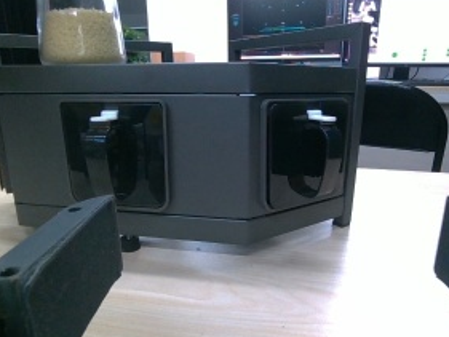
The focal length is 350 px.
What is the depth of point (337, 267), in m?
0.252
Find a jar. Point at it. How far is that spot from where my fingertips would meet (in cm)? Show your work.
Where the fingertips would meet: pixel (273, 207), depth ≈ 11.2 cm
Jar: pixel (77, 18), depth ≈ 25.7 cm
Forward = object depth − fingertip depth = 25.7 − 11.2 = 14.5 cm
Right of the fingertips ≈ -13.4 cm
Down from the fingertips ≈ -13.2 cm
Distance = √(forward² + right² + down²) = √(14.5² + (-13.4)² + (-13.2)²) = 23.7 cm
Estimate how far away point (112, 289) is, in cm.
22.0
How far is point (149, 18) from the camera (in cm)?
350.6
